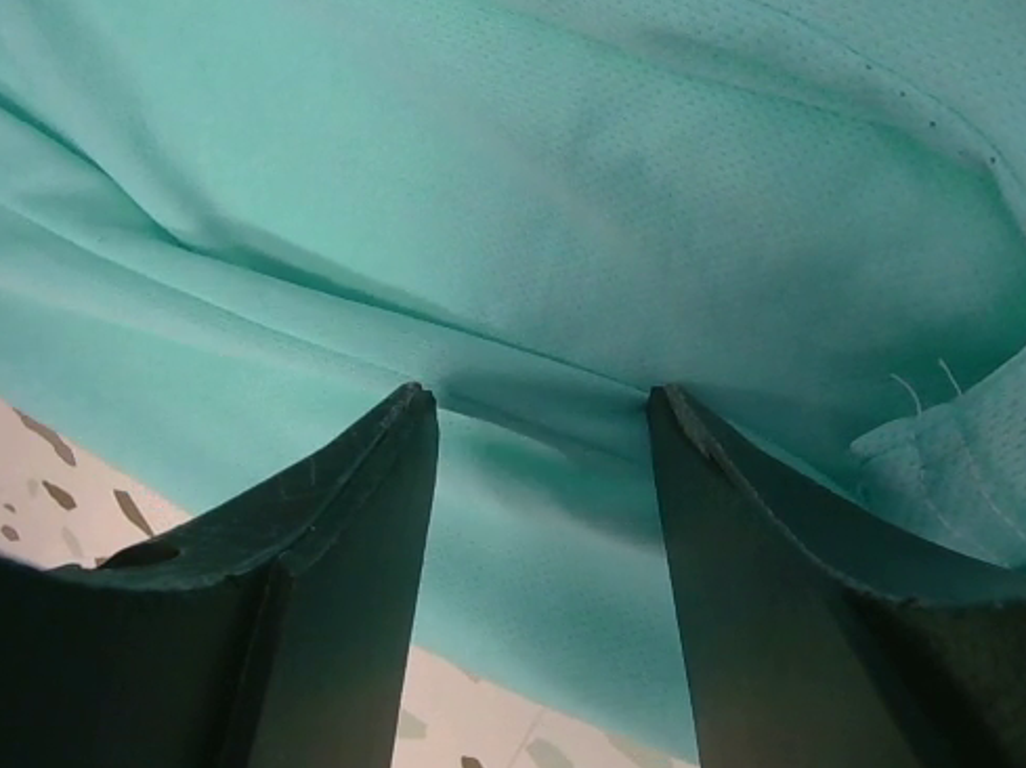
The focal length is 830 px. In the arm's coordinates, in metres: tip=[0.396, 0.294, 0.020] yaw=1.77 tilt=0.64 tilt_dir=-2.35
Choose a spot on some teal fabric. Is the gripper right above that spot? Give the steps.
Teal fabric: at (284, 101)
Spot straight below the gripper: (560, 381)
Error right in the image ≈ -0.059 m
Error up in the image ≈ 0.050 m
Image right, in the arm's axes = (cos(yaw), sin(yaw)) = (cos(1.77), sin(1.77)) = (-0.198, 0.980)
Image up, in the arm's axes = (-sin(yaw), cos(yaw)) = (-0.980, -0.198)
Move = error right * image right + error up * image up = -0.059 * (-0.198, 0.980) + 0.050 * (-0.980, -0.198) = (-0.037, -0.068) m
New position = tip + move = (0.396, 0.294) + (-0.037, -0.068) = (0.359, 0.226) m
Distance to move = sqrt((-0.037)^2 + (-0.068)^2) = 0.077 m
Lined up (within 0.02 m)? 0.077 >= 0.02, so no
